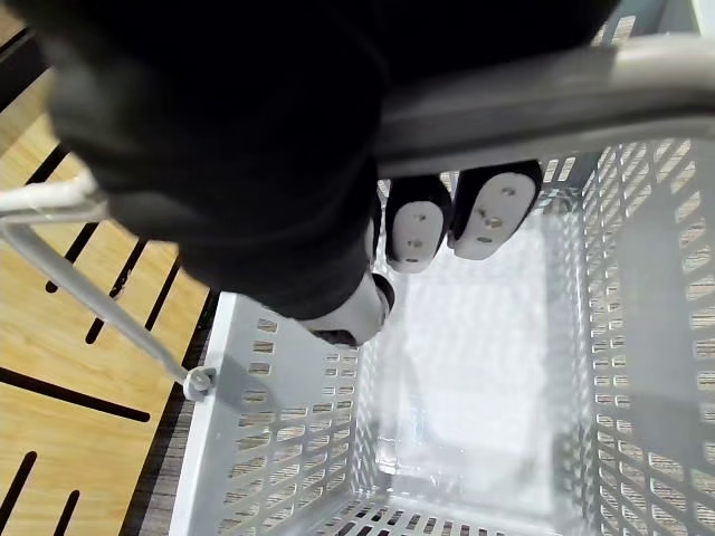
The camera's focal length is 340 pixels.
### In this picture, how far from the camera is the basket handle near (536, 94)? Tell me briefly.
It's about 0.050 m away.

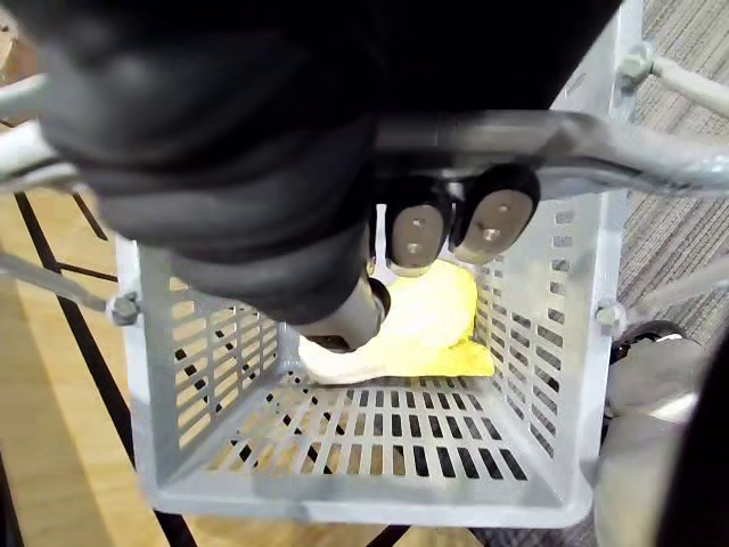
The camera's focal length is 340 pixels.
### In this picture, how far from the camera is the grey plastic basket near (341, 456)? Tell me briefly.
It's about 0.265 m away.

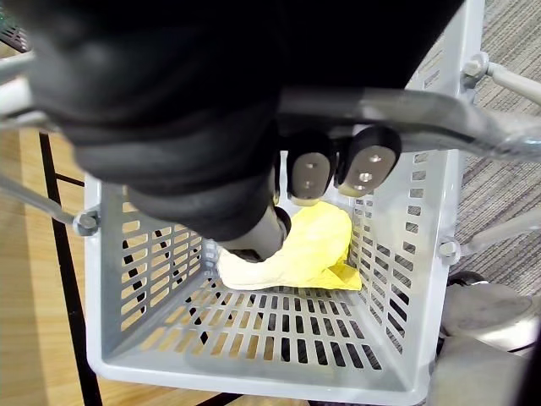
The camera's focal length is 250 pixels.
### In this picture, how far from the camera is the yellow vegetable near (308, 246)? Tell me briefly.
It's about 0.339 m away.

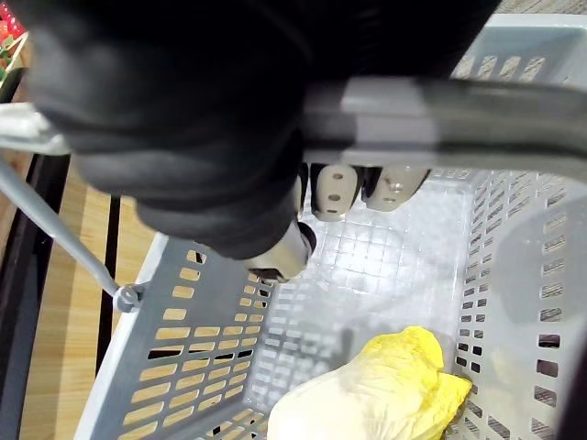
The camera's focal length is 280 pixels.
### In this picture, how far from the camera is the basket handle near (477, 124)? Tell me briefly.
It's about 0.051 m away.

